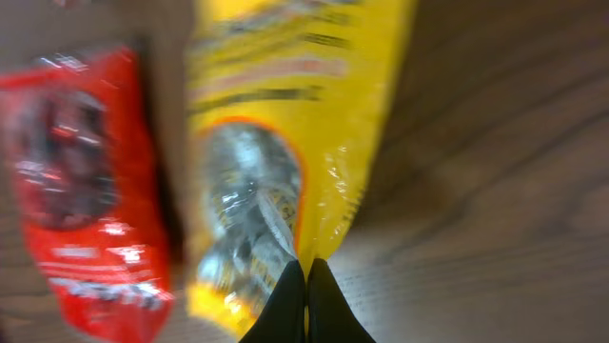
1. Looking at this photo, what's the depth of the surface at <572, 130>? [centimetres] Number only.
11.2
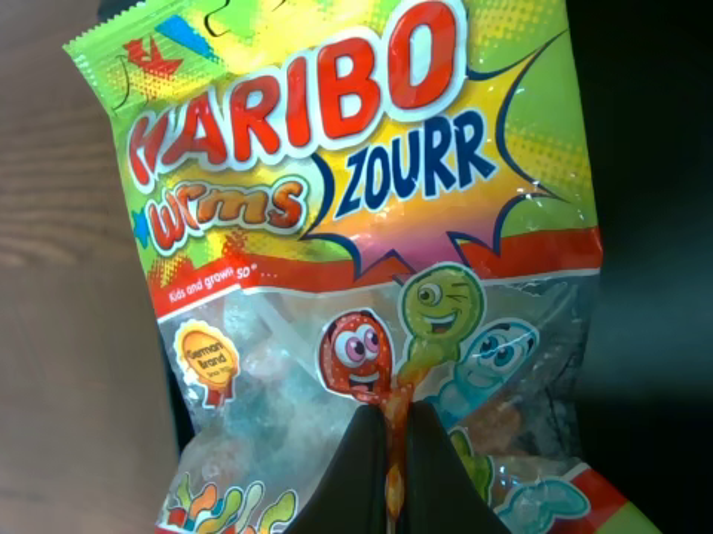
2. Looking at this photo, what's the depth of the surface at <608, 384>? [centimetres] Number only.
16.7
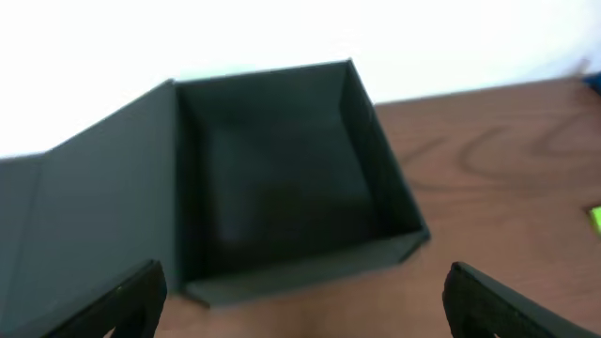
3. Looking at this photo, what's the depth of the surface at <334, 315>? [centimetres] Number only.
26.7
